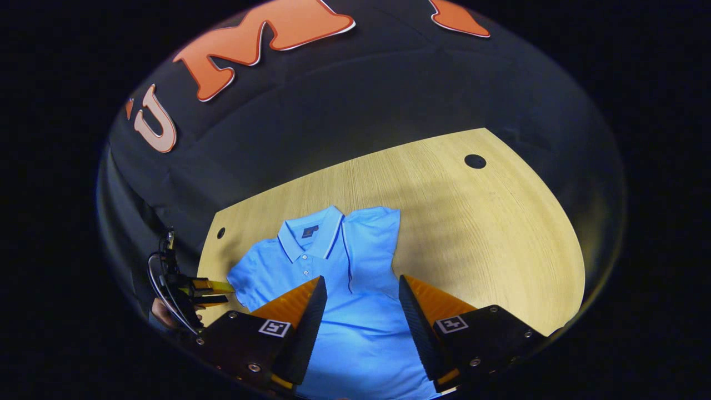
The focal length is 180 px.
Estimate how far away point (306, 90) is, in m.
0.261
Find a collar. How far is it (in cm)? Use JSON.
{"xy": [326, 218], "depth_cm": 35.7}
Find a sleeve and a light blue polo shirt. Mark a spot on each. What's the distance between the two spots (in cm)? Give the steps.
Sleeve: at (371, 226), depth: about 31.4 cm
Light blue polo shirt: at (329, 245), depth: about 32.4 cm
Gap across the image: about 8.8 cm
Depth gap = 32.4 - 31.4 = 1.0 cm
Distance = sqrt(gap across the image^2 + depth gap^2) = sqrt(8.8^2 + 1.0^2) = 8.9 cm
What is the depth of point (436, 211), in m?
0.300
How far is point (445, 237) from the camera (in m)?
0.265
